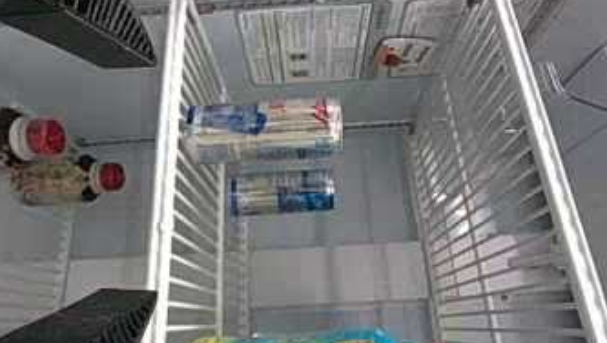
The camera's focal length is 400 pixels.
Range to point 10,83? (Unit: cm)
49.5 centimetres
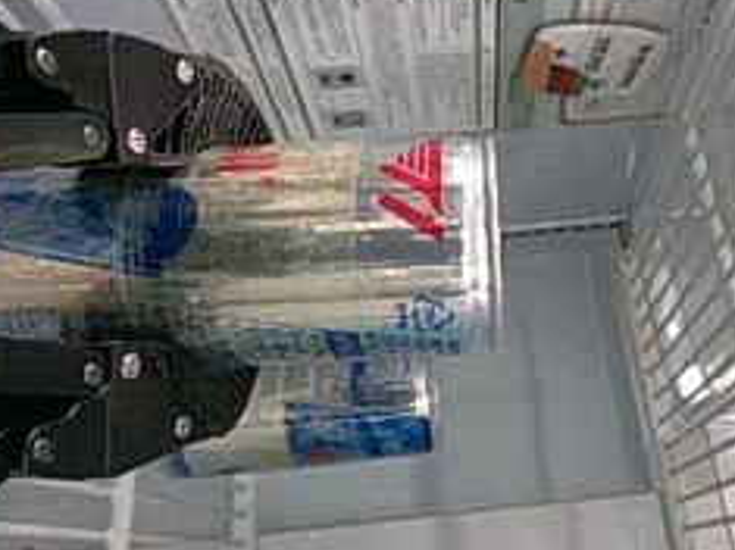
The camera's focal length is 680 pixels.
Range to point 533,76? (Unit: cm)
33.2 centimetres
